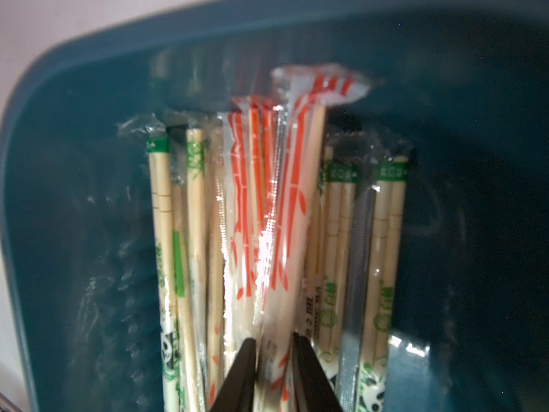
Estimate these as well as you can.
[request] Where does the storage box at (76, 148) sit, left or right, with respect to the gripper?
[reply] Left, no doubt.
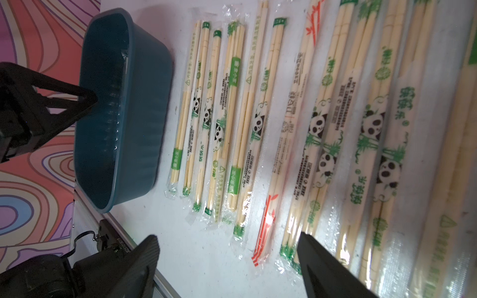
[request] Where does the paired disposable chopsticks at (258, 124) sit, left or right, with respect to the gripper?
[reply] Right, no doubt.
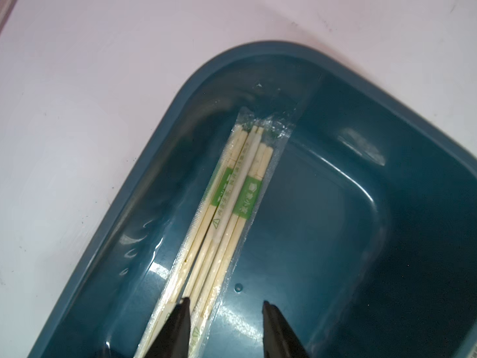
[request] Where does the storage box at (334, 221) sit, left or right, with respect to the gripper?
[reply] Right, no doubt.
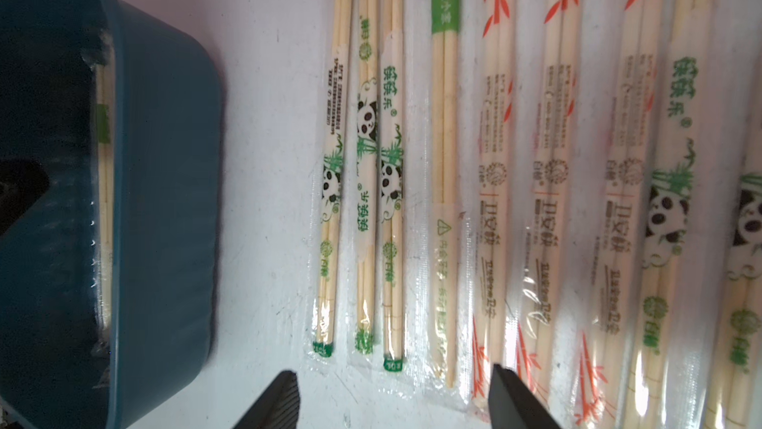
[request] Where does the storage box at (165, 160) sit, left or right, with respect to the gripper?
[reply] Left, no doubt.
